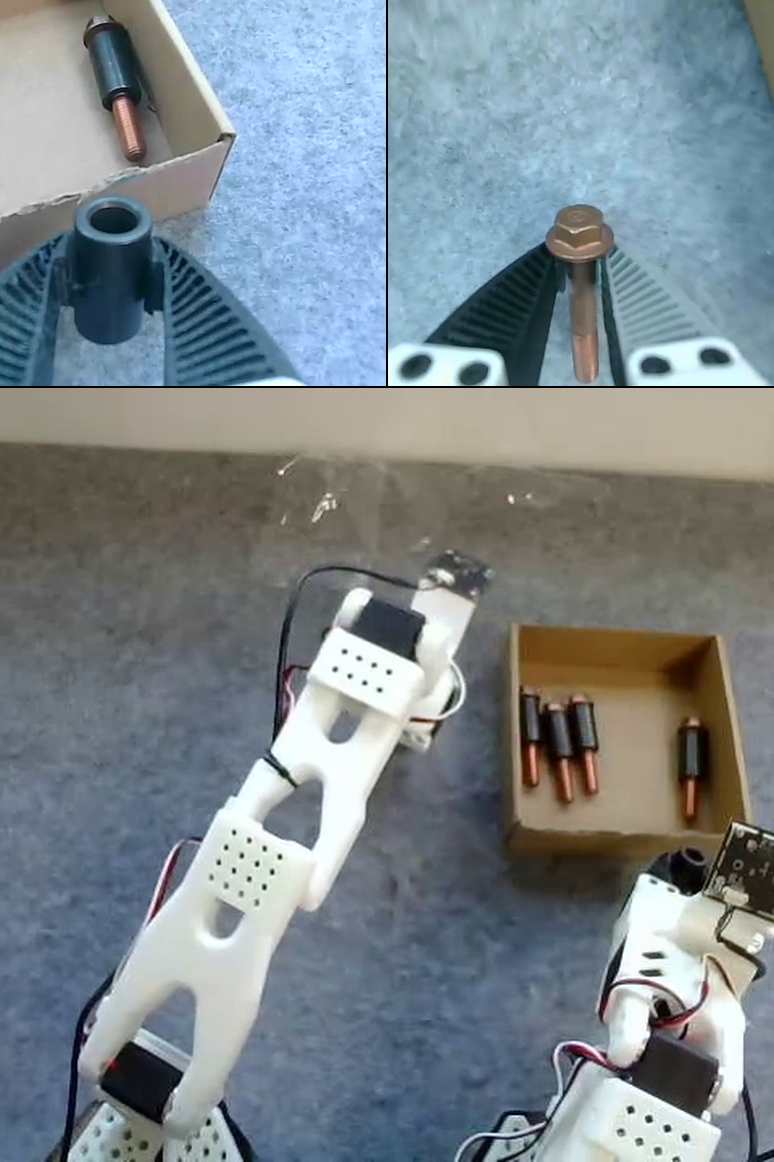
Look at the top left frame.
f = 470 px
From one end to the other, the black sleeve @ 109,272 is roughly 0.04 m.
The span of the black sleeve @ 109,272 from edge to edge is 0.02 m.
